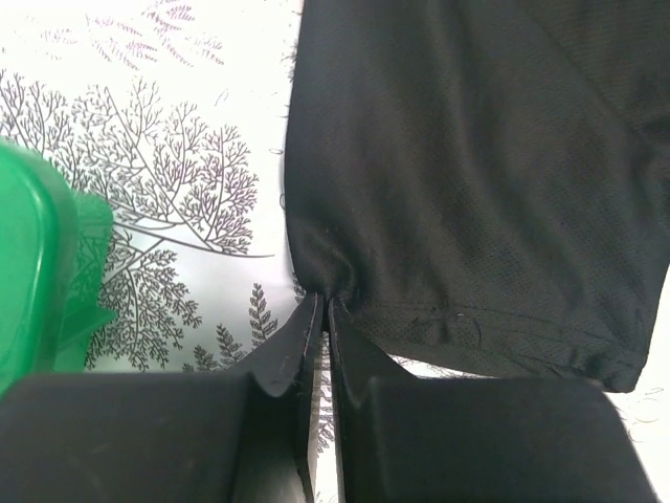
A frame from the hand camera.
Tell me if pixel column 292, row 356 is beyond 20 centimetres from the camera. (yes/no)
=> no
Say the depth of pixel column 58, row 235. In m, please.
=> Its depth is about 0.087 metres.
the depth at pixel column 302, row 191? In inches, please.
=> 5.7 inches, roughly.
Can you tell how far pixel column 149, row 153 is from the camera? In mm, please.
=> Somewhere near 142 millimetres.
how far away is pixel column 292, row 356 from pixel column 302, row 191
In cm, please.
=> Best guess: 7.3 centimetres.
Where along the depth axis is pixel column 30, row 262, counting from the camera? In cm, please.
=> Around 8.5 centimetres.
